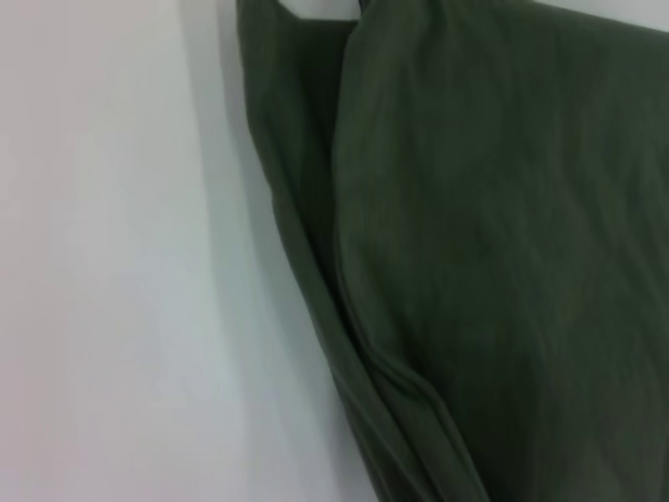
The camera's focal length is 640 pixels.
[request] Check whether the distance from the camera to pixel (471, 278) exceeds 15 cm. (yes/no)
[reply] Yes.
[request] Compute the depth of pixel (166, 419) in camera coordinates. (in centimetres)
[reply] 18.3
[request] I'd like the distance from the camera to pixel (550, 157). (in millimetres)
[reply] 248
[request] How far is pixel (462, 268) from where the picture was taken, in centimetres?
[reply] 22.5
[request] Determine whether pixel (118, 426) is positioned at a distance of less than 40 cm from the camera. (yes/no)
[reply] Yes.
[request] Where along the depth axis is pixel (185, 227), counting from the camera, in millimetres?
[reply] 193
